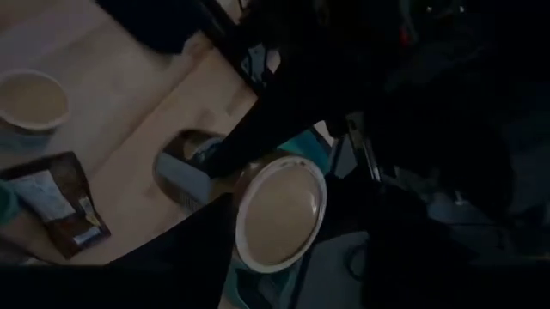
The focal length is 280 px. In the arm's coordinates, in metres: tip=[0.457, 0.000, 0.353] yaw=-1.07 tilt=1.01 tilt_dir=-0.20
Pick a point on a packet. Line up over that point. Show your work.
Packet: pixel (48, 181)
Spot straight below the gripper: (266, 209)
Error right in the image: about -0.046 m
Error up in the image: about 0.063 m
Image right, in the arm's axes = (cos(yaw), sin(yaw)) = (cos(-1.07), sin(-1.07)) = (0.480, -0.877)
Image up, in the arm's axes = (-sin(yaw), cos(yaw)) = (0.877, 0.480)
Move = error right * image right + error up * image up = -0.046 * (0.480, -0.877) + 0.063 * (0.877, 0.480) = (0.033, 0.071) m
Target = tip + move = (0.457, 0.000) + (0.033, 0.071) = (0.490, 0.071) m
Distance to move = sqrt(0.033^2 + 0.071^2) = 0.078 m
Lined up already (within 0.02 m)? 0.078 >= 0.02, so no
